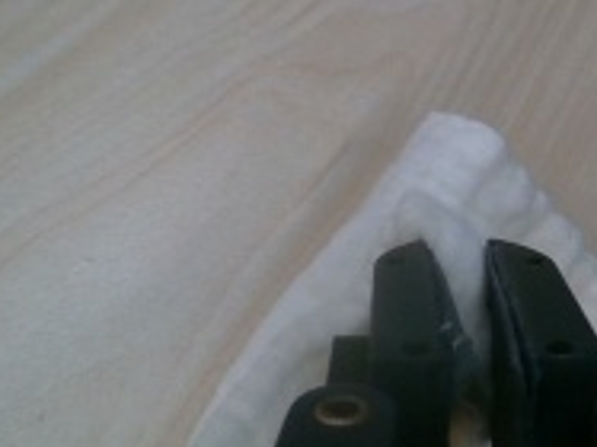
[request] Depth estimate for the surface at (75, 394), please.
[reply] 13.2 cm.
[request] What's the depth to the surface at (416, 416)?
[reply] 7.3 cm.
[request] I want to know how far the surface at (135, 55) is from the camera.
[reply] 16.3 cm.
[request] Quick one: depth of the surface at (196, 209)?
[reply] 15.2 cm.
